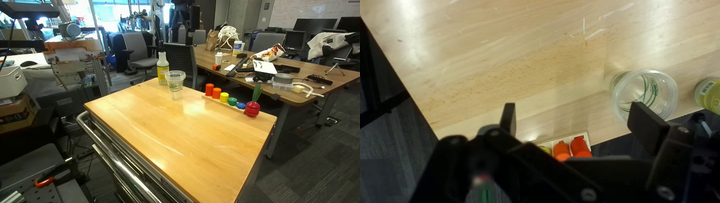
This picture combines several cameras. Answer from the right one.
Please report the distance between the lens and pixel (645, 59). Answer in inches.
16.6 inches.
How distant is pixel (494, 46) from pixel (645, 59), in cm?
30.6 centimetres.
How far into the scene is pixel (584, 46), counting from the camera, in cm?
40.8 centimetres.
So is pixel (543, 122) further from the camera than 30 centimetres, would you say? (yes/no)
Yes.
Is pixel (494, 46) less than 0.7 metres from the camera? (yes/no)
Yes.
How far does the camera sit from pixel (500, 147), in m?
0.097 metres.
